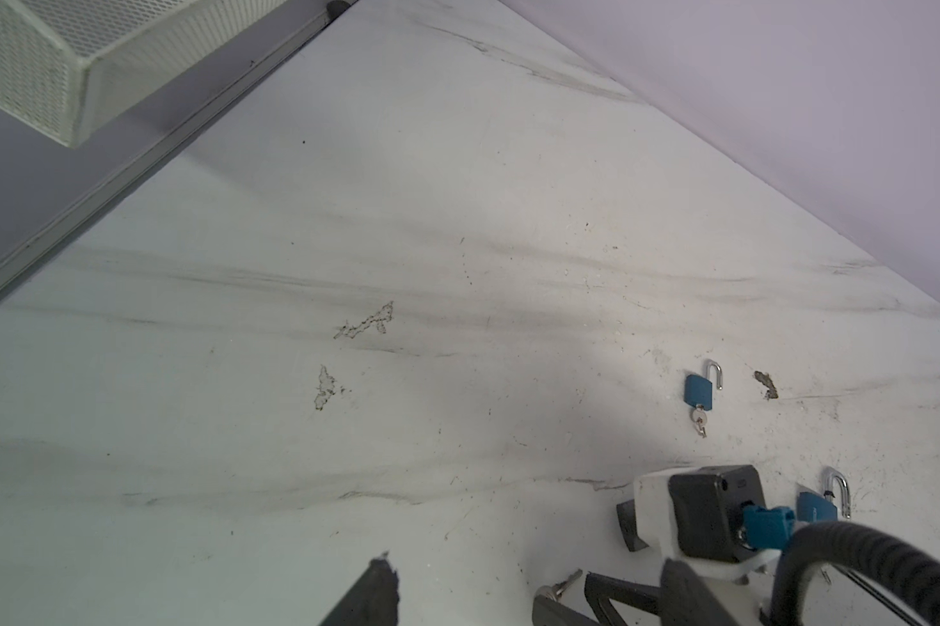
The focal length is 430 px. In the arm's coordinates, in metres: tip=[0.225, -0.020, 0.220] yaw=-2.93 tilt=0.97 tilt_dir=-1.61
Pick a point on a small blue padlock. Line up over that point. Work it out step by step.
Small blue padlock: at (697, 388)
Going straight down, the gripper lands at: (418, 577)
Error right in the image ≈ 0.228 m
Error up in the image ≈ 0.138 m
Image right, in the arm's axes = (cos(yaw), sin(yaw)) = (cos(-2.93), sin(-2.93)) = (-0.978, -0.210)
Image up, in the arm's axes = (-sin(yaw), cos(yaw)) = (0.210, -0.978)
Move = error right × image right + error up × image up = 0.228 × (-0.978, -0.210) + 0.138 × (0.210, -0.978) = (-0.194, -0.183) m
Goal = tip + move = (0.225, -0.020) + (-0.194, -0.183) = (0.031, -0.203) m
Length of the move = √((-0.194)² + (-0.183)²) = 0.267 m
Lined up to begin with (within 0.02 m)? 0.267 ≥ 0.02, so no
